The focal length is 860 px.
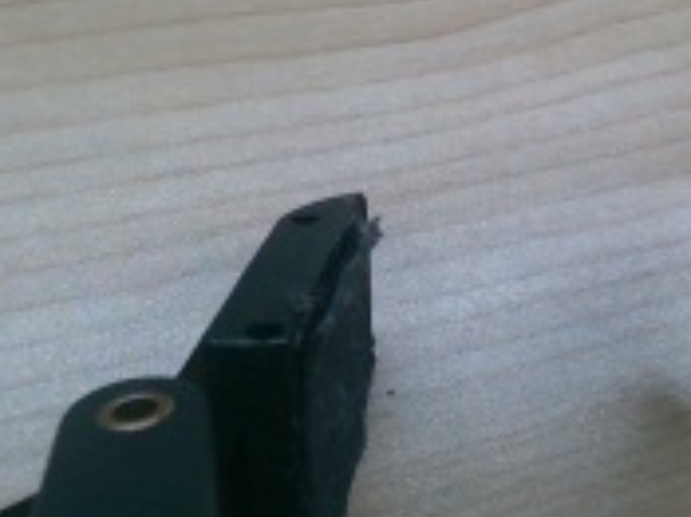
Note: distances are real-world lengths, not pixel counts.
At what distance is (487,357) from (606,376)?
0.052 feet

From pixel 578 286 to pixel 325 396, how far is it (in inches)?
2.07

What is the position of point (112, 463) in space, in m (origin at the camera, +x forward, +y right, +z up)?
(0.065, -0.016, -0.015)

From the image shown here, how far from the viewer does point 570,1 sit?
143 mm

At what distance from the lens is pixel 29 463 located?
0.11m

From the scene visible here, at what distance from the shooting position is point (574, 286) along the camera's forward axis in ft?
0.38

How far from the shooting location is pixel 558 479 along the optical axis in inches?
4.12

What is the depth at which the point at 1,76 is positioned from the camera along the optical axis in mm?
136

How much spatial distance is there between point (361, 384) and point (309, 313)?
2.5 centimetres

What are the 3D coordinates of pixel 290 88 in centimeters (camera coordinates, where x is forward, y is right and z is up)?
(13.4, -0.8, 2.6)

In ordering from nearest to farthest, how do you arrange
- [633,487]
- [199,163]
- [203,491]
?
[203,491], [633,487], [199,163]

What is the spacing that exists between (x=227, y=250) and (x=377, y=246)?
0.067 ft

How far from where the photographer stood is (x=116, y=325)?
0.12 metres

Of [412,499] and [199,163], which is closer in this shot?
[412,499]

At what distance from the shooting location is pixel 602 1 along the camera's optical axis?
143 mm

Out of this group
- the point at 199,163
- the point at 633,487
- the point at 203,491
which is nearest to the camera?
the point at 203,491

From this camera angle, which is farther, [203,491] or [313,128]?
[313,128]

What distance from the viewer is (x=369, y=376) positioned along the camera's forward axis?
0.362ft

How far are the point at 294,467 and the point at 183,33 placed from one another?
8.7 centimetres

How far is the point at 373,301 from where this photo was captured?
0.383ft

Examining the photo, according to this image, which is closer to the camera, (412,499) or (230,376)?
(230,376)

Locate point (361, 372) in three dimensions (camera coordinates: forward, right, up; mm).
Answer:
(98, 2, -13)
